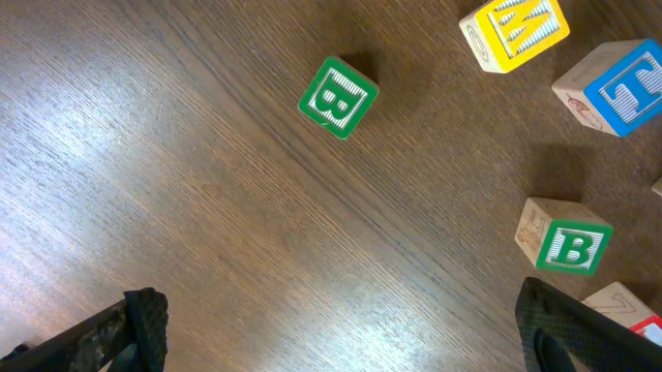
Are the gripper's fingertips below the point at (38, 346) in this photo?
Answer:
No
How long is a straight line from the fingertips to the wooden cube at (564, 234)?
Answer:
About 143 mm
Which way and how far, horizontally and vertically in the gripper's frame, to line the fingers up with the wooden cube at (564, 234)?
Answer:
121 mm to the right, 25 mm down
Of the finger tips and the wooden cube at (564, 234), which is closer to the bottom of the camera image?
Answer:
The finger tips
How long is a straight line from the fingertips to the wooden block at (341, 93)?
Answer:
About 104 mm
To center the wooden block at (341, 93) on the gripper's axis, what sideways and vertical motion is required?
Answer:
5 mm to the right, 41 mm up
